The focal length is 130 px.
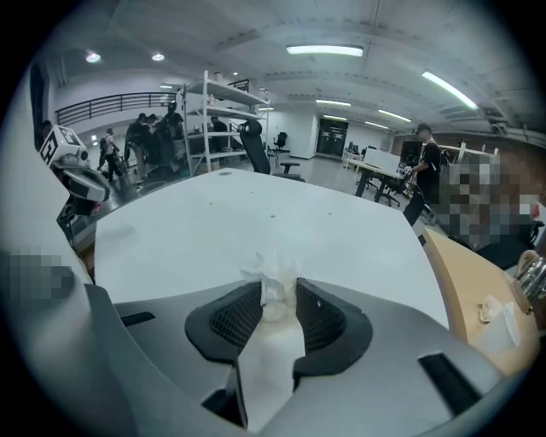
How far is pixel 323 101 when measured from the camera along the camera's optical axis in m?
3.554

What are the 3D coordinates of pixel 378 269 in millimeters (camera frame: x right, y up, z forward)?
(157, -81, 166)

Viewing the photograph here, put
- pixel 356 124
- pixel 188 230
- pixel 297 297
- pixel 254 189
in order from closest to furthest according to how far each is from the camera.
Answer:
pixel 297 297 → pixel 188 230 → pixel 254 189 → pixel 356 124

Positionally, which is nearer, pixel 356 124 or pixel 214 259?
pixel 214 259

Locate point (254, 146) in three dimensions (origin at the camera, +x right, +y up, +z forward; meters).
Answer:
(-0.242, 0.716, 1.184)

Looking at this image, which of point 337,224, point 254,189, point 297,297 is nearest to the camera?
point 297,297

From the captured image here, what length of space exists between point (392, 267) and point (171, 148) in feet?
11.197

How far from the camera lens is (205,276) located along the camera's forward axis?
0.145 metres

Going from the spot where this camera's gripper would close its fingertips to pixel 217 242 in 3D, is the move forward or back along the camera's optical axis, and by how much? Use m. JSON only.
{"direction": "forward", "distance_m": 0.090}

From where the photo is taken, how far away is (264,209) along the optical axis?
29.4cm

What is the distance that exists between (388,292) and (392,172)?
6.409 ft

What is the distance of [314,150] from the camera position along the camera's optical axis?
6.480m

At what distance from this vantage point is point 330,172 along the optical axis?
14.194 feet

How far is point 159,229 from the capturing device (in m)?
0.208

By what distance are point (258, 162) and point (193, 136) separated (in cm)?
165.0

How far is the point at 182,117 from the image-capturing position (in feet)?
6.098

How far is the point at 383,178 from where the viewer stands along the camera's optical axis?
5.734 feet

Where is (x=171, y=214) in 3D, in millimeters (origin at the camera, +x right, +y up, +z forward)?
(-254, 8, 253)

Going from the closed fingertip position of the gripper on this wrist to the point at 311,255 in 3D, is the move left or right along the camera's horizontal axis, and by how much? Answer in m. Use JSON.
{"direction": "right", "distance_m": 0.057}

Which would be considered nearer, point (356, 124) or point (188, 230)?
point (188, 230)

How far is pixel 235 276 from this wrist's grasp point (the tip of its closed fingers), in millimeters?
69

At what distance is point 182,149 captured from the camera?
220.7 centimetres

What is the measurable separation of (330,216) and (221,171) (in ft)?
1.754

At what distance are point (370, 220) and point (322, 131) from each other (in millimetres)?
7367

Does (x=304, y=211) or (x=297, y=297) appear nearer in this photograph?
(x=297, y=297)

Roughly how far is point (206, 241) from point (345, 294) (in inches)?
8.45

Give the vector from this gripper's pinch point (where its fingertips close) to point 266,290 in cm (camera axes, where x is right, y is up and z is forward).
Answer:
(-0.4, -1.0, -0.4)
